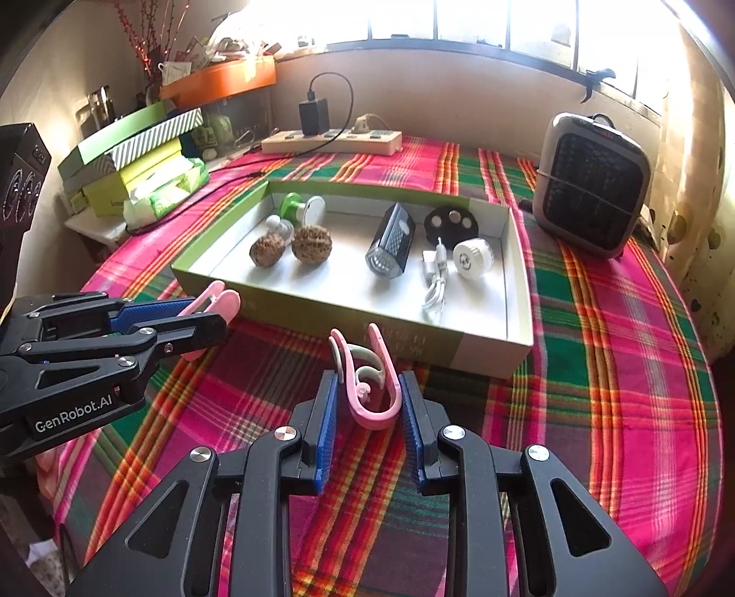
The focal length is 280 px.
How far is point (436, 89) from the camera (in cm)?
41.4
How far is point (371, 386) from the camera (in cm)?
11.9
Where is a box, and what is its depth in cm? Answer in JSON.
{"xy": [481, 316], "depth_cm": 17.7}
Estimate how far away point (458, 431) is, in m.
0.078
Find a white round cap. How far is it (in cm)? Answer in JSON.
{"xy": [473, 256], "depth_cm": 18.2}
